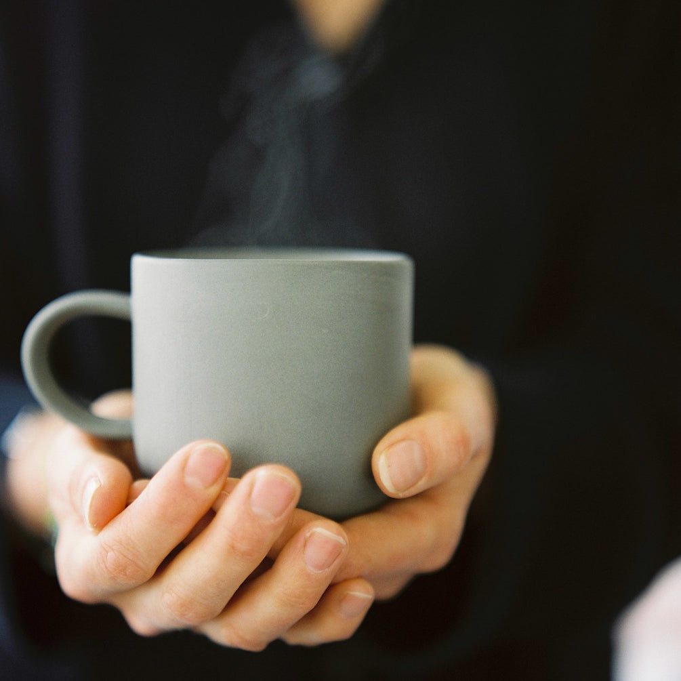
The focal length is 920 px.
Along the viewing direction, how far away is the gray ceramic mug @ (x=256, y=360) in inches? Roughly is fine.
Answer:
11 in
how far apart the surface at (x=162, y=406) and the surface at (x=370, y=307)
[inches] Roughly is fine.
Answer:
3 in
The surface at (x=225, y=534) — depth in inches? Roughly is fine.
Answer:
11 in
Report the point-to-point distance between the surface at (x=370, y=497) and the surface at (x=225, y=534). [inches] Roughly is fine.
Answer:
2 in
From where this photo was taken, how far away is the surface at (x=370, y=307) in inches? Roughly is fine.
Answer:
11 in
